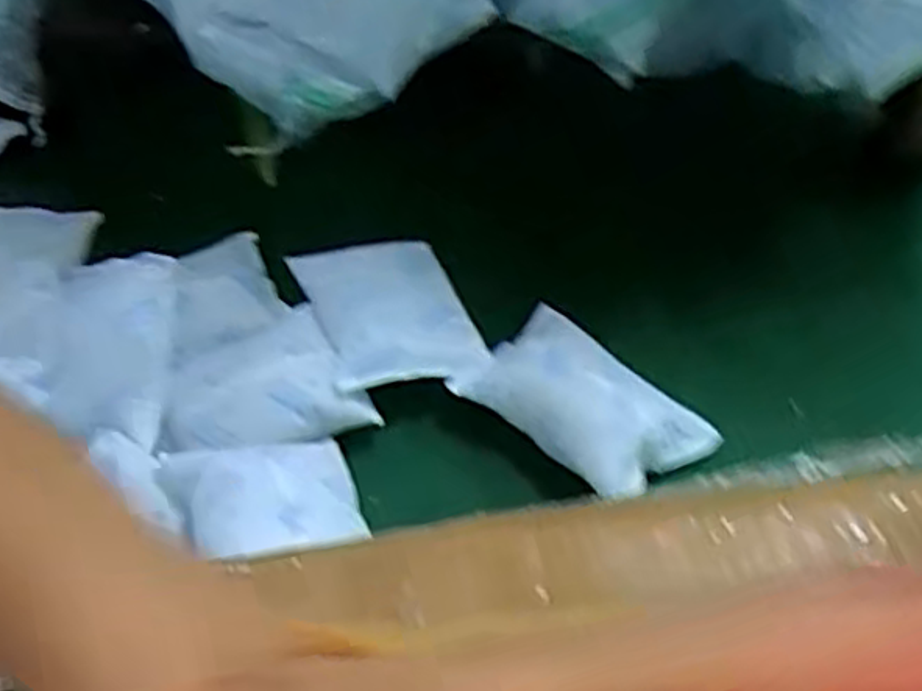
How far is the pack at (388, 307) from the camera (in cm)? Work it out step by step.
Edge pixels: (286, 259), (488, 358)
True size: about 17.3 cm
Size in the image = sqrt((488 - 286)^2 + (358 - 259)^2) = 225 px
Focal length: about 1010 px
Distance from the camera = focal length * true size / size in the image = 1010 * 17.3 / 225 = 77.7 cm
